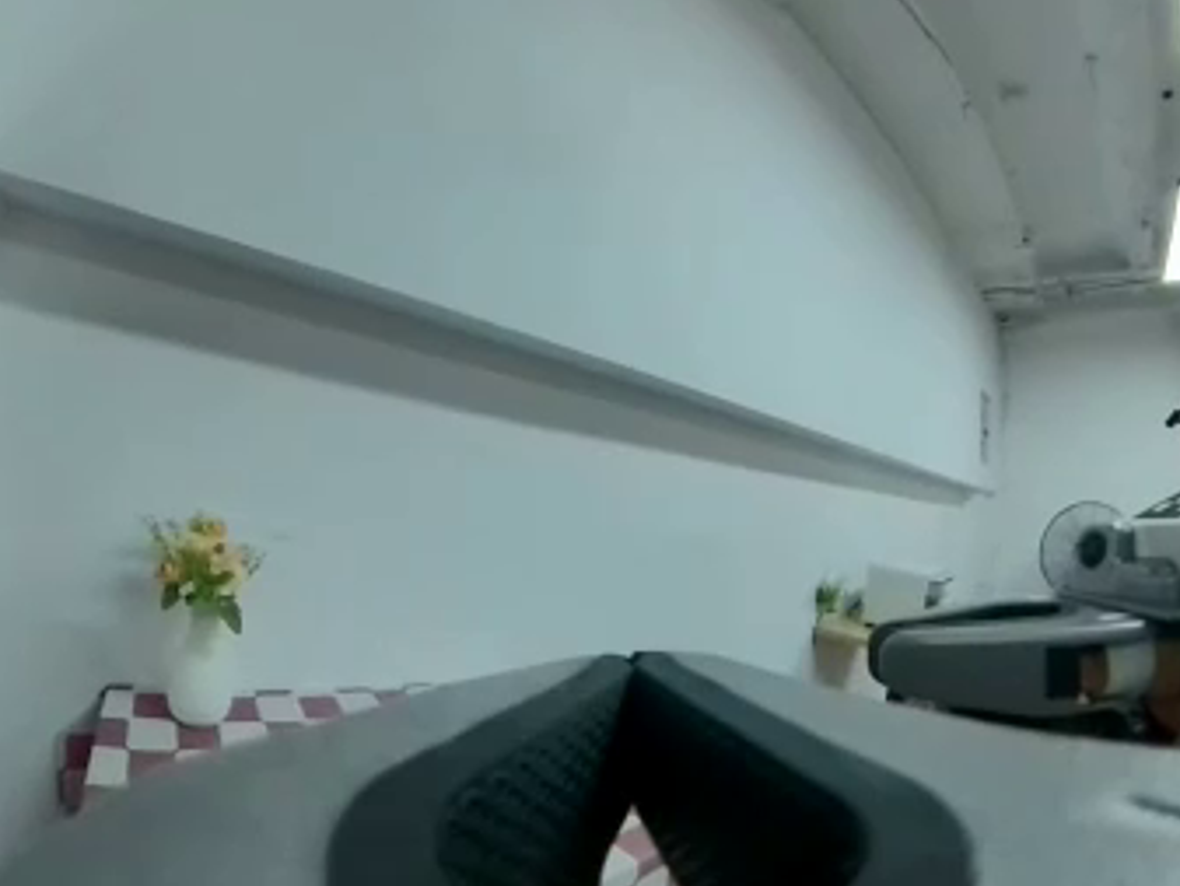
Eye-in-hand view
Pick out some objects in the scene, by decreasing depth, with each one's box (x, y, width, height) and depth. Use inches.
1. white flower vase: [161, 606, 81, 122]; 23.7 in
2. green potted plant: [147, 515, 116, 210]; 23.0 in
3. yellow flower bouquet: [147, 515, 116, 119]; 23.0 in

